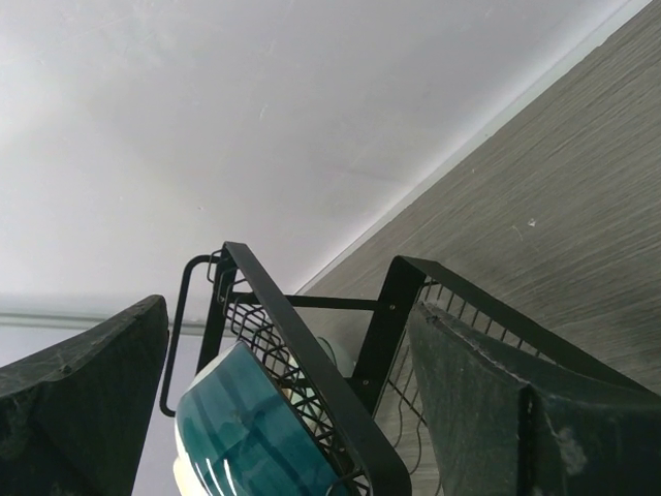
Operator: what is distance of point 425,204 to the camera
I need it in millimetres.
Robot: 539 mm
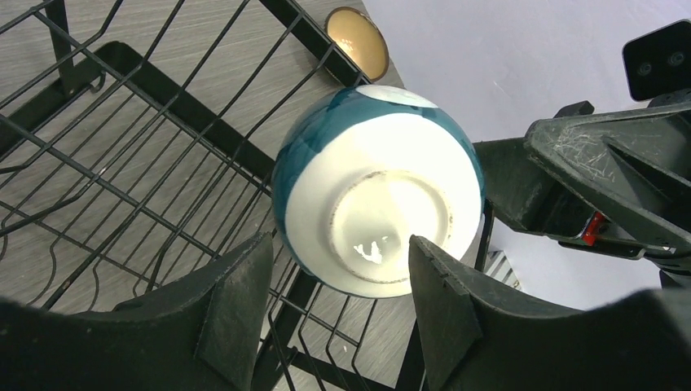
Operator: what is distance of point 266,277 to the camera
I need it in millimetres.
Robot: 135 mm
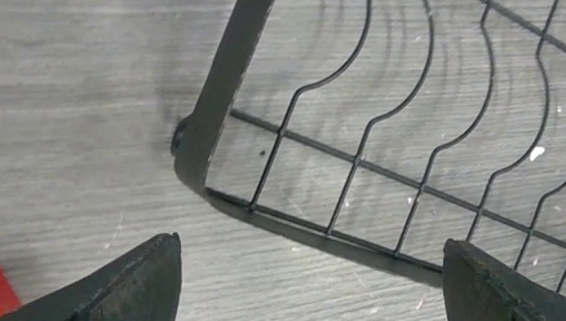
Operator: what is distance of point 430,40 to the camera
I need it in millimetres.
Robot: 251 mm
